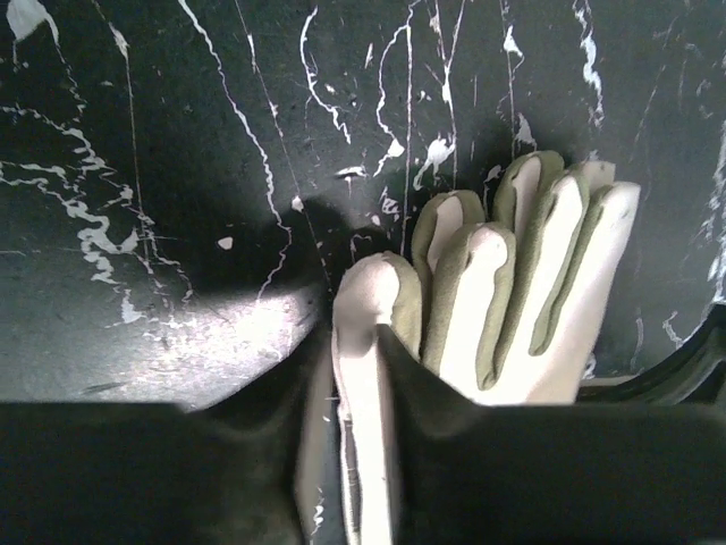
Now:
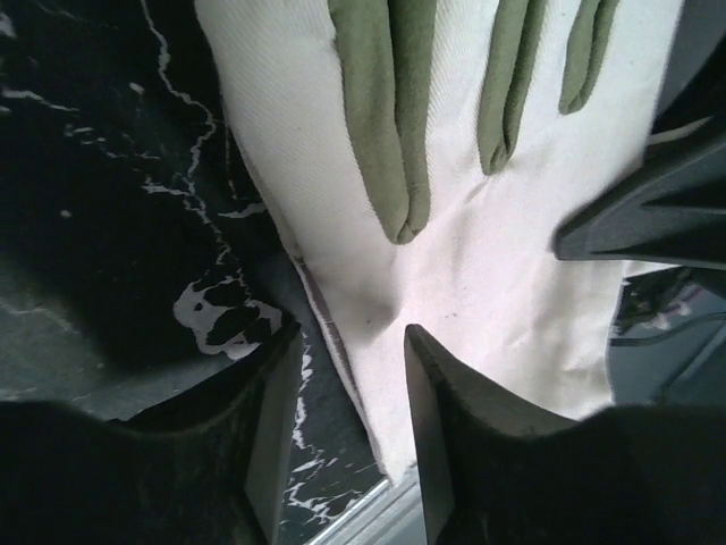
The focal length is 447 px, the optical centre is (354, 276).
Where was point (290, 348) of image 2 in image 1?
on the gripper
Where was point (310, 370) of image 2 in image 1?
[320, 518]
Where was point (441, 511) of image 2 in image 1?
on the gripper
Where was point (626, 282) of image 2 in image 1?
hidden
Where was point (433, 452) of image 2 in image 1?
on the gripper
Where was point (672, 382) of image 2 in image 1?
out of view
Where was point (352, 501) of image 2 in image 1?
out of view
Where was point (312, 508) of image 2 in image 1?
out of view
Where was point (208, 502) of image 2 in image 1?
on the gripper
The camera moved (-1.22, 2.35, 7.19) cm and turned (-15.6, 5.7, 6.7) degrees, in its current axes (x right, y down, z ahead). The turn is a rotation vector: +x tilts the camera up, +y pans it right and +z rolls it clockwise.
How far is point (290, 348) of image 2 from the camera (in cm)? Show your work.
Match in image 1: it moves with the camera, so can't triangulate
Depth by eye ≈ 12.1 cm
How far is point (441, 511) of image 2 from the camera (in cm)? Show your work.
Match in image 1: it moves with the camera, so can't triangulate
Depth by eye ≈ 8.2 cm
